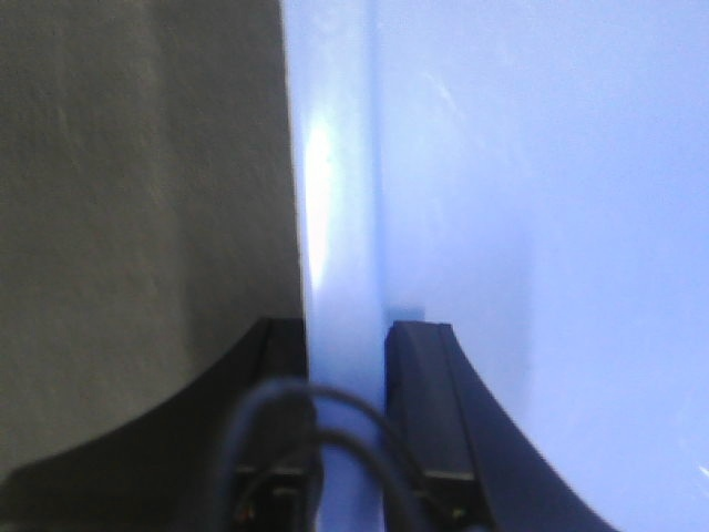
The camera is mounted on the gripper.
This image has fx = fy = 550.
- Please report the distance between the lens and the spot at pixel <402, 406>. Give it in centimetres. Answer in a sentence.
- Along the camera's viewing axis, the spot at pixel <402, 406> is 8.4 centimetres out.
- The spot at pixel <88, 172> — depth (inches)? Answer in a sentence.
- The spot at pixel <88, 172> appears at a camera distance of 10.4 inches.
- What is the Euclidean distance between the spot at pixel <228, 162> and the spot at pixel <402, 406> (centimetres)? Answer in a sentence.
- Measured in 3D, the distance from the spot at pixel <228, 162> to the spot at pixel <402, 406> is 20.0 centimetres.
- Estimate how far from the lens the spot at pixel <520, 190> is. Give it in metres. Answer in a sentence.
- Measured from the camera, the spot at pixel <520, 190> is 0.147 metres away.
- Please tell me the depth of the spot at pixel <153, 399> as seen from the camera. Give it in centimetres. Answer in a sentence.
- In camera coordinates, the spot at pixel <153, 399> has a depth of 26.4 centimetres.
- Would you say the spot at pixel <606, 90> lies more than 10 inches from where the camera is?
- no
